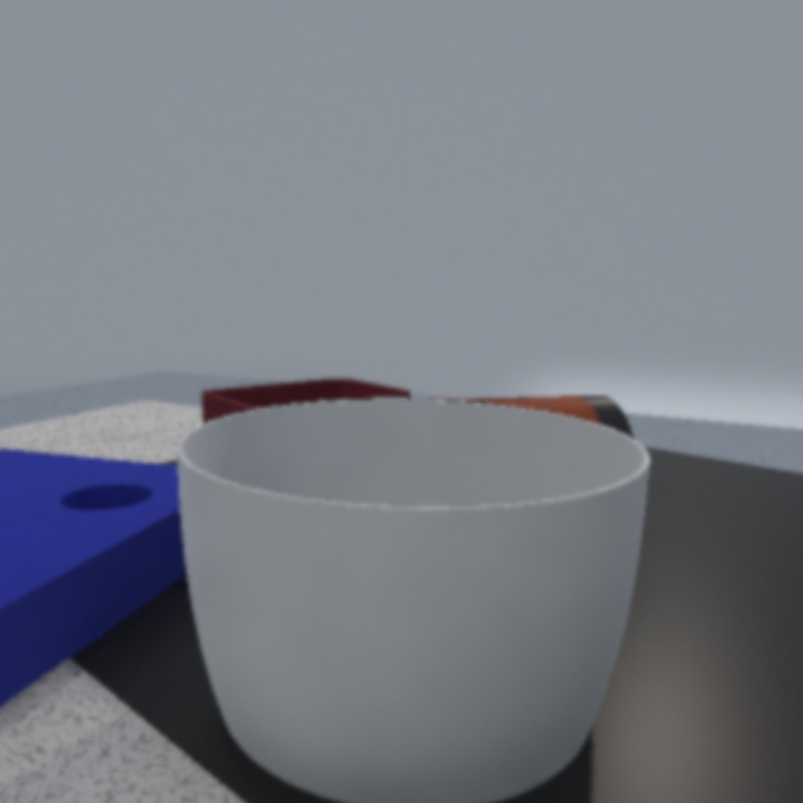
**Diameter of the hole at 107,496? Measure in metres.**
0.037 metres.

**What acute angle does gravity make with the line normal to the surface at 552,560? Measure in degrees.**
89 deg.

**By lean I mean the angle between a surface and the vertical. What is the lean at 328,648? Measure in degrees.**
4 deg.

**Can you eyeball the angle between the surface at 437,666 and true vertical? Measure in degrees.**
5 deg.

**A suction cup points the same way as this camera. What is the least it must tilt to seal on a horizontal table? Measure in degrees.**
80 deg.

